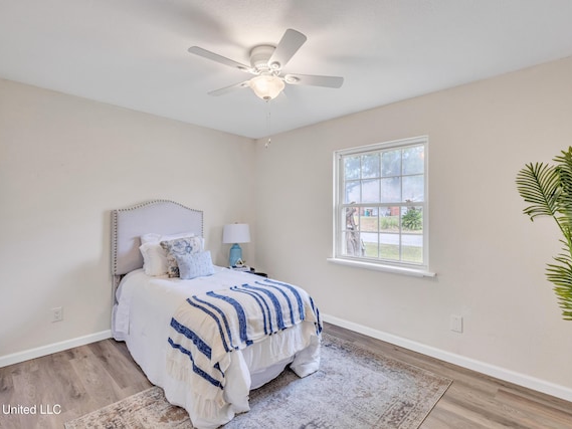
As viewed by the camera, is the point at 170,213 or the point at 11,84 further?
the point at 170,213

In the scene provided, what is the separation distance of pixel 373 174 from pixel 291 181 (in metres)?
1.16

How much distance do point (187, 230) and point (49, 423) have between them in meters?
2.12

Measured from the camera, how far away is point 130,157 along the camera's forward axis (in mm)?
3343

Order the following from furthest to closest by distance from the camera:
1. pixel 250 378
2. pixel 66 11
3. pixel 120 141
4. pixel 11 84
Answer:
pixel 120 141
pixel 11 84
pixel 250 378
pixel 66 11

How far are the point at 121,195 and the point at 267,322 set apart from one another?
2.19m

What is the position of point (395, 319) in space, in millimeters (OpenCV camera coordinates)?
(1103, 1060, 3014)

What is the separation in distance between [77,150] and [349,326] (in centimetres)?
334

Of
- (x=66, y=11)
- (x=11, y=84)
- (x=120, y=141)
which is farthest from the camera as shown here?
(x=120, y=141)

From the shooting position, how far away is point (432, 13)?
1.67 meters

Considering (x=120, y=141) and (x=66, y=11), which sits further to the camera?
(x=120, y=141)

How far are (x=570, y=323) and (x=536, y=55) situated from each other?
1.90m

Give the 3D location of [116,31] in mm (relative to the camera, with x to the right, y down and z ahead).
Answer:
(-1052, -1135, 1912)

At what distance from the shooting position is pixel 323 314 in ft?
12.0

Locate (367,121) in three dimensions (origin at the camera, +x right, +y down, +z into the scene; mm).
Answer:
(882, -1010, 3251)

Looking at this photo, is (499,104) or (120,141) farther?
(120,141)

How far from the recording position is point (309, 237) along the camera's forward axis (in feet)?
12.5

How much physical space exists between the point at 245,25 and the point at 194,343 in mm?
1996

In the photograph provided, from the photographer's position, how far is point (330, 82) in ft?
6.56

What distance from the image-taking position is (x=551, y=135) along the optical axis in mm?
2169

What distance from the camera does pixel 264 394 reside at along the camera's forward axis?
222cm

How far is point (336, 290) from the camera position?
353cm

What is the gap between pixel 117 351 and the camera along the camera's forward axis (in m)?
2.91
